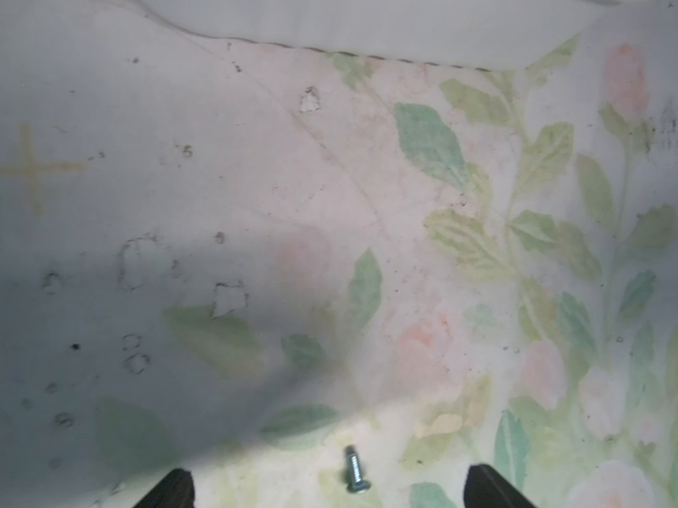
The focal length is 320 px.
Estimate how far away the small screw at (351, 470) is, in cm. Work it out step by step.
Real size ≈ 1.7 cm
Edge pixels: (346, 457), (361, 492)
Apparent size = √((361 - 346)² + (492 - 457)²) = 38 px
Depth = focal length · real size / apparent size = 320 · 1.7 / 38 = 14.3 cm
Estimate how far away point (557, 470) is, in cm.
19.2
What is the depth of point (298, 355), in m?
0.147
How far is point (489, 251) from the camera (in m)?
0.179
